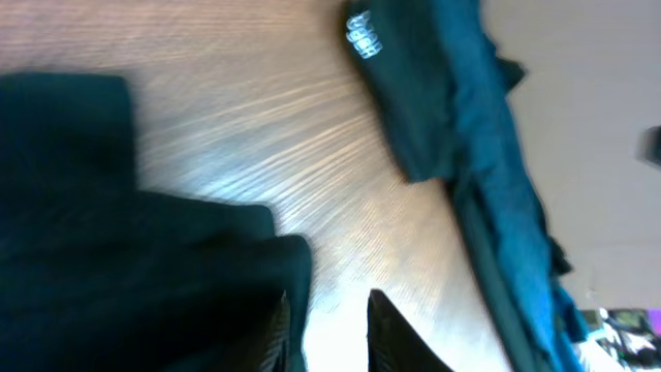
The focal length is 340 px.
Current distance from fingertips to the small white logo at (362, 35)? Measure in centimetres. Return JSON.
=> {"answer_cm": 17.6}
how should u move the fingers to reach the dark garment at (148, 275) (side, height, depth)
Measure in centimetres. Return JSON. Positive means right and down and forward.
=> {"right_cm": -5.2, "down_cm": -0.7, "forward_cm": 0.4}
